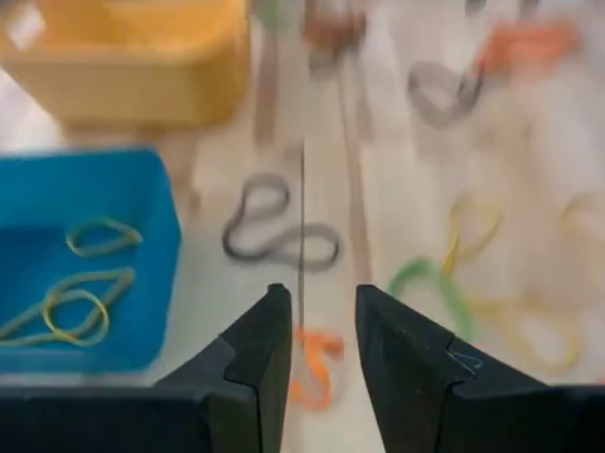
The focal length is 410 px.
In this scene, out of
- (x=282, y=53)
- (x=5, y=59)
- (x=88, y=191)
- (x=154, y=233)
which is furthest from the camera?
(x=282, y=53)

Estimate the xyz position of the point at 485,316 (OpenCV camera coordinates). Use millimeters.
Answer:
(109, 54, 246)

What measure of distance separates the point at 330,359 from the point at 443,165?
171 millimetres

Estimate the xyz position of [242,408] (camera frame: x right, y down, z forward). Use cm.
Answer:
(-0.7, 2.1, 4.6)

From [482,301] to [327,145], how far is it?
0.164 m

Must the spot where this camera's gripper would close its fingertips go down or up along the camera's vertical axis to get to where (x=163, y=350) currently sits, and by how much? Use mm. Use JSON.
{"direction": "down", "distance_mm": 55}

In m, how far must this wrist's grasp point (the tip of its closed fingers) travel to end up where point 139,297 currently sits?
0.129

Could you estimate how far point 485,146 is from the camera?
322mm

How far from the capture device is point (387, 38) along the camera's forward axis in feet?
1.344

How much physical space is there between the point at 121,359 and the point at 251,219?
12.6cm

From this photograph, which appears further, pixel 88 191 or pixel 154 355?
pixel 88 191

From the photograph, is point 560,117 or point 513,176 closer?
point 513,176

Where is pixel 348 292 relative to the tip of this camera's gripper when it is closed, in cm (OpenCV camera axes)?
(2.3, 2.2, 14.9)

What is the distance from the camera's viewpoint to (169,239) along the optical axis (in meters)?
0.258

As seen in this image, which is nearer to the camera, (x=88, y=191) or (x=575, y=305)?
(x=575, y=305)

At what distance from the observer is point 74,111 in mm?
345

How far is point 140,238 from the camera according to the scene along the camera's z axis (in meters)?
0.284

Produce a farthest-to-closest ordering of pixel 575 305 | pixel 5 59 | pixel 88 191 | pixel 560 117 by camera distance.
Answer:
pixel 560 117 → pixel 5 59 → pixel 88 191 → pixel 575 305

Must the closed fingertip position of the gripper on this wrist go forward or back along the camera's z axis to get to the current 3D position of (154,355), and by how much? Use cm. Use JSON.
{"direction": "forward", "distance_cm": 12.7}

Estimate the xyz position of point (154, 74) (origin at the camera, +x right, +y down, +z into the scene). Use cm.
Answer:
(-10.8, -11.1, 29.4)

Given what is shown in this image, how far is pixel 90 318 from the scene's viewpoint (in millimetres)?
252

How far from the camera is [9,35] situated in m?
0.330

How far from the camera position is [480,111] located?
34.4 centimetres

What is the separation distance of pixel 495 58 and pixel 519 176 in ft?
0.469

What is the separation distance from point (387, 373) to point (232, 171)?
26.1 cm

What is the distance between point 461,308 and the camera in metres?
0.250

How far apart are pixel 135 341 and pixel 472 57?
1.225 feet
